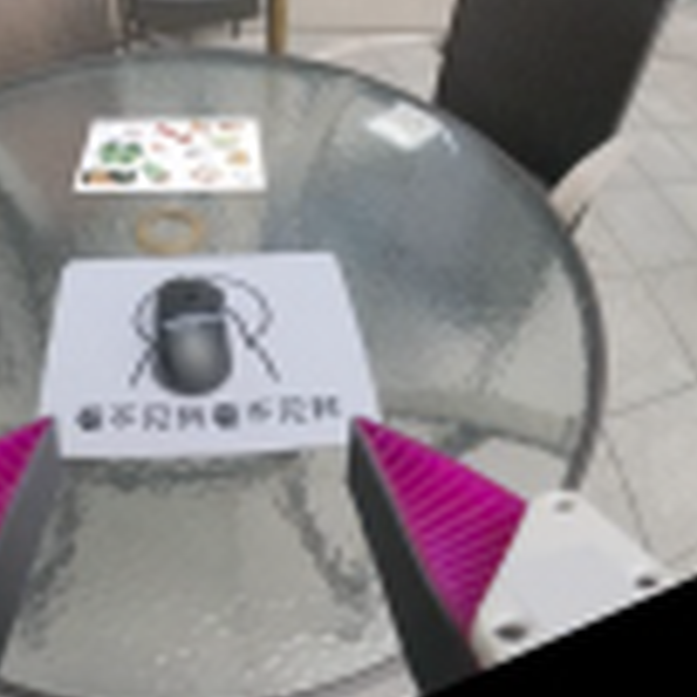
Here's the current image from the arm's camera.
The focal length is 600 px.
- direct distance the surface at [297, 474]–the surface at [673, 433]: 142.3 centimetres
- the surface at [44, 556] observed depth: 36.0 centimetres
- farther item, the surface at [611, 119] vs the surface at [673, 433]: the surface at [673, 433]
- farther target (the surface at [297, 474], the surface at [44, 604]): the surface at [297, 474]
